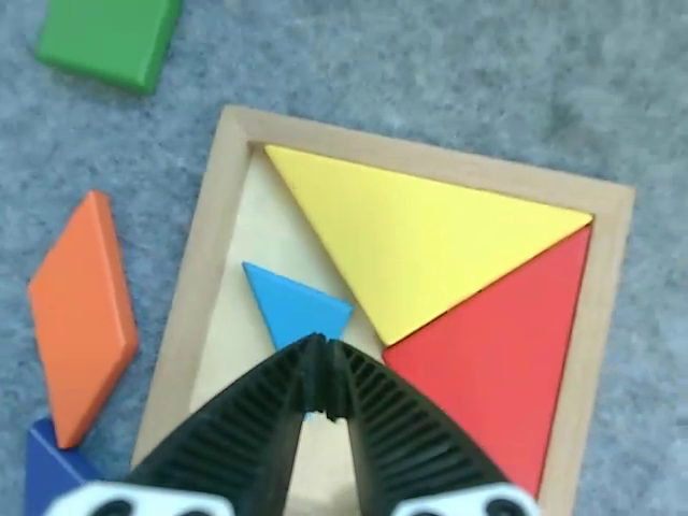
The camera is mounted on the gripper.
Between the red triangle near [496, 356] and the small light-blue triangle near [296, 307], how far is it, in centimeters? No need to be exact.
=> 6 cm.
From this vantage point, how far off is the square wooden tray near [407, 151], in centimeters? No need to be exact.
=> 14 cm.
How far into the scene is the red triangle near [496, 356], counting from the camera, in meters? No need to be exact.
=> 0.13 m.
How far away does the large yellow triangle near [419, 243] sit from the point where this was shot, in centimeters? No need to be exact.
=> 14 cm.
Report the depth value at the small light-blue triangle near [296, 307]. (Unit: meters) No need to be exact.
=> 0.14 m.
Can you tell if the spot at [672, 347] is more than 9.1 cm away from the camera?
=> Yep.
